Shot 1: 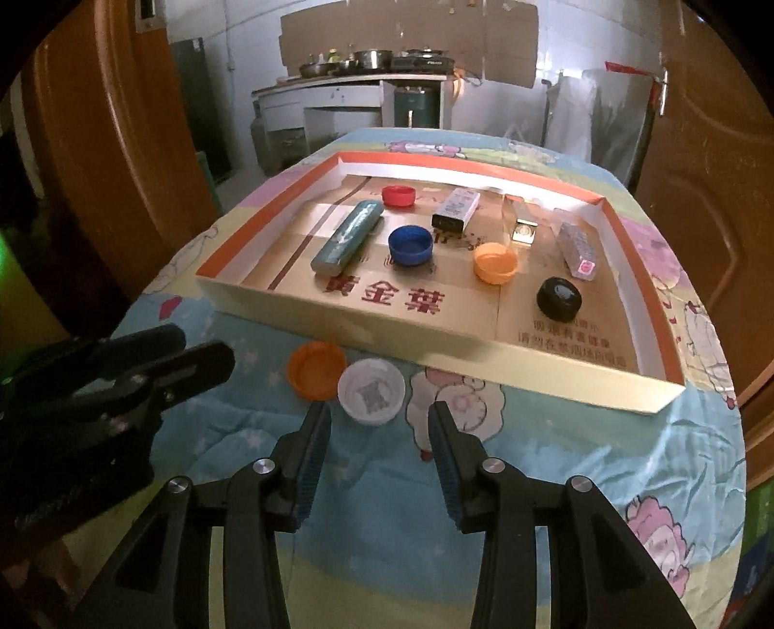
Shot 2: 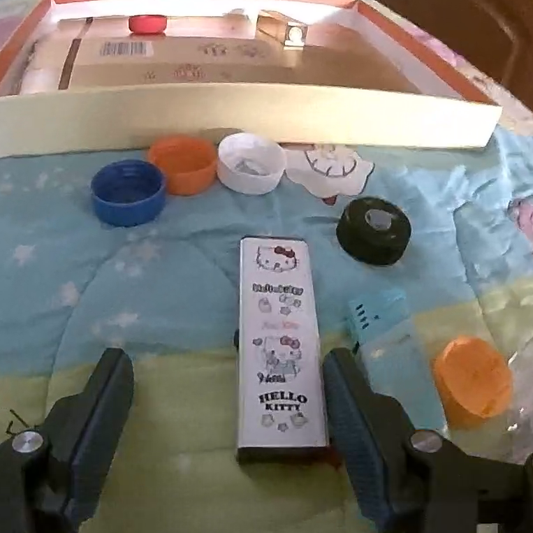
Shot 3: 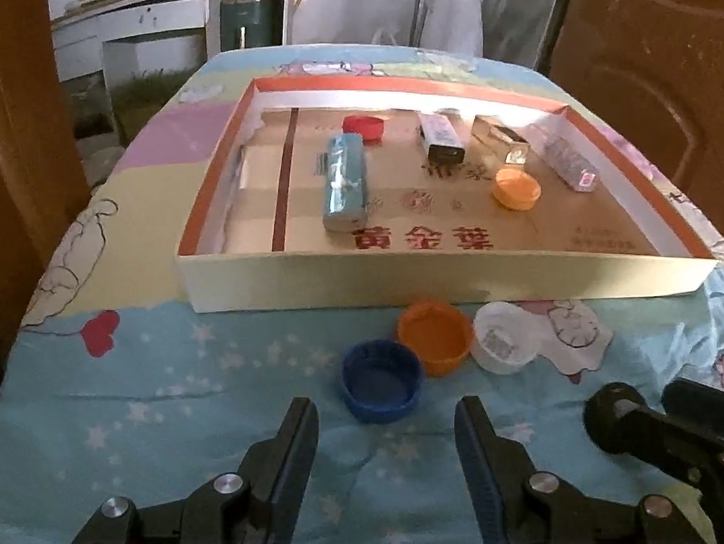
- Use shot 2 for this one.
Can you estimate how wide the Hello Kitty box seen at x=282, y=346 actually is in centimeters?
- 2.4 cm
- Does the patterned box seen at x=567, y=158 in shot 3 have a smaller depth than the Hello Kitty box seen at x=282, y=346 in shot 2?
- No
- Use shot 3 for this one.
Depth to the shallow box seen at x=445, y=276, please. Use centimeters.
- 16.1 cm
